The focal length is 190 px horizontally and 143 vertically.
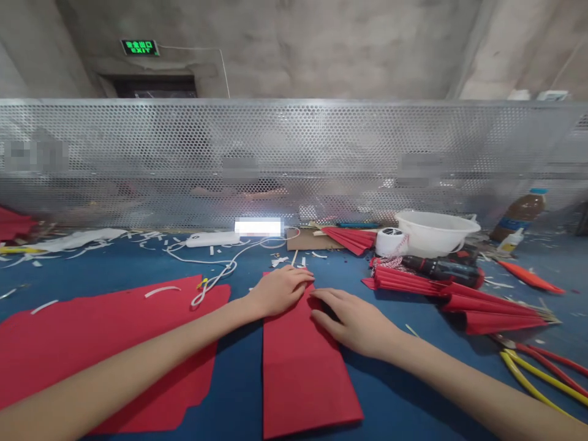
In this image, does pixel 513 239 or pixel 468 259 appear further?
pixel 513 239

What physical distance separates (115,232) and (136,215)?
179mm

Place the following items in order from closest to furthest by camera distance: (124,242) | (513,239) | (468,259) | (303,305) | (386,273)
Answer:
(303,305)
(386,273)
(468,259)
(513,239)
(124,242)

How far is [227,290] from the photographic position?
400 millimetres

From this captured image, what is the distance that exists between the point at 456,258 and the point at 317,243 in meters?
0.340

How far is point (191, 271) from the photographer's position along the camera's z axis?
468 millimetres

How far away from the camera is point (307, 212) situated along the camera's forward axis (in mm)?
856

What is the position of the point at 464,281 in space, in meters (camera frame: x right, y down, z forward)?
(0.342, 0.163, 0.380)

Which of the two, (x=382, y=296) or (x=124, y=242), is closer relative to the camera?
(x=382, y=296)

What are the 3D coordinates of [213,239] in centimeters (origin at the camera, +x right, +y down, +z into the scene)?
(-25.1, 8.0, 60.7)

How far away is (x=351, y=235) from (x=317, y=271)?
0.184 metres

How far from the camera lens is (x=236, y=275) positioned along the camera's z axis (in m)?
0.447

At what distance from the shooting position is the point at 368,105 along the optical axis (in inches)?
70.11

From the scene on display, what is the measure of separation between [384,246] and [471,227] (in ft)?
0.671

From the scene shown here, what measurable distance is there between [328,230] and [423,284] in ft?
0.972

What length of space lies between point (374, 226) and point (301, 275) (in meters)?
0.389

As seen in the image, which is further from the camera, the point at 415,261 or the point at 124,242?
the point at 124,242

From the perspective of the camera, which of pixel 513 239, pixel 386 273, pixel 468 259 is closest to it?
pixel 386 273

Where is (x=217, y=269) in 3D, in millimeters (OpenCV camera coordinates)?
(-187, 159, 474)

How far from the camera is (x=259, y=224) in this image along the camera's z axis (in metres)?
0.632

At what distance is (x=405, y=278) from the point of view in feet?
1.307

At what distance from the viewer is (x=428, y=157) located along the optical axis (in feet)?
4.748

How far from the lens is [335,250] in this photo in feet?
1.802
